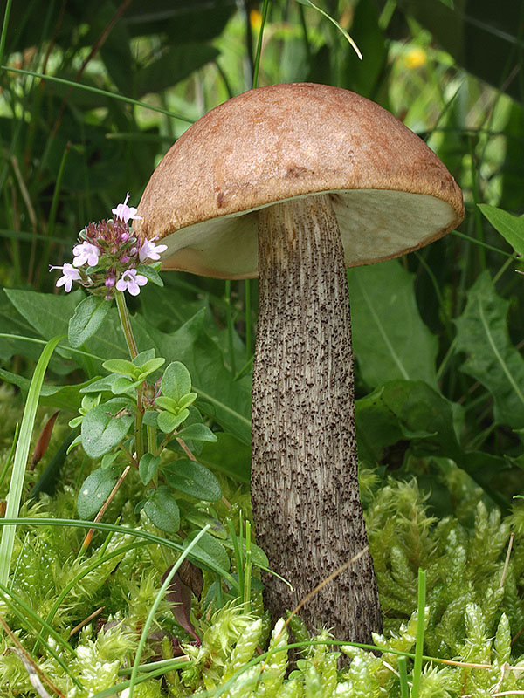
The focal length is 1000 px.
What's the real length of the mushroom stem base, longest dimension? Roughly 0.085 metres
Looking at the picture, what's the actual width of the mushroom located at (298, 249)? Roughly 0.059 metres
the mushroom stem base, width Roughly 0.020 metres
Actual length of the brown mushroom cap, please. Roughly 0.055 metres
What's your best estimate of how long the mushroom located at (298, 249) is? Roughly 0.107 metres
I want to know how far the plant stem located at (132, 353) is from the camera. Roughly 0.176 metres
